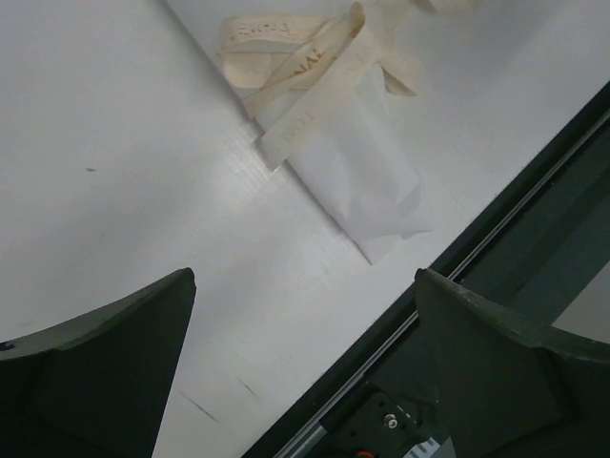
If I'm looking through this camera, how far away is the spot at (137, 284)? Give it in m. -> The distance from the camera to the spot at (137, 284) comes out to 0.30m.
Which is farther from the spot the photo was taken from, the spot at (353, 126) or the spot at (485, 224)? -> Between the spot at (485, 224) and the spot at (353, 126), the one that lies farther from the camera is the spot at (485, 224).
Distance of the spot at (370, 283) from the lens? Give it in m. -> The camera is separated from the spot at (370, 283) by 0.36m.
Has the spot at (267, 163) got more than 0.47m of space between it and the camera? (yes/no) -> No
